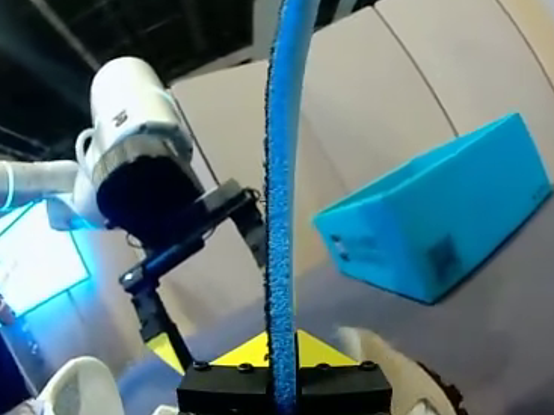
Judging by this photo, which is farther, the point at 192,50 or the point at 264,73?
the point at 192,50

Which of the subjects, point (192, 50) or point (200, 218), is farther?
point (192, 50)

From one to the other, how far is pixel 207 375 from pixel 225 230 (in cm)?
160.4

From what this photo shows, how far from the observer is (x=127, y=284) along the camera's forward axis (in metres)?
0.227

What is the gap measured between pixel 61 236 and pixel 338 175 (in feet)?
6.080

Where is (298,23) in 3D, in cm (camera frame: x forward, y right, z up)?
(7.2, 0.5, 4.7)

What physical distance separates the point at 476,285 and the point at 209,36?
5.809 metres

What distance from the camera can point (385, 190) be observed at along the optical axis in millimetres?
706

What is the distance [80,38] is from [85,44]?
16.5 cm

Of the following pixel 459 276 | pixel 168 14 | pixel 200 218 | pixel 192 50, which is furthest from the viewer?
pixel 192 50

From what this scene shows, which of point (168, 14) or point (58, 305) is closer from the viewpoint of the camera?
point (58, 305)

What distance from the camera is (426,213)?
1.084ft

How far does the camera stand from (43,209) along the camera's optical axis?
1.728 meters

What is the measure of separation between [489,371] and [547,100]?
2.186 meters

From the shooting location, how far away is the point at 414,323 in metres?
0.309

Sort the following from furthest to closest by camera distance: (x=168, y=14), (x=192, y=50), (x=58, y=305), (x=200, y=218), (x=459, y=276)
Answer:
(x=192, y=50) → (x=168, y=14) → (x=58, y=305) → (x=459, y=276) → (x=200, y=218)

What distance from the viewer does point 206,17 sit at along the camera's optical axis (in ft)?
14.785

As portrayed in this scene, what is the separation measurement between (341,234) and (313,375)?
1.518 feet

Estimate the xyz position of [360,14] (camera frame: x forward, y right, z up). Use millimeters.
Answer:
(1778, 538, 1286)

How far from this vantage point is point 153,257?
0.230m

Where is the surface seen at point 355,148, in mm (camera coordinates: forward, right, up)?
(1888, 479, 363)

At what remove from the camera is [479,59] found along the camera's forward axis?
1563mm

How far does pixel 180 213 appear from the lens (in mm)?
232
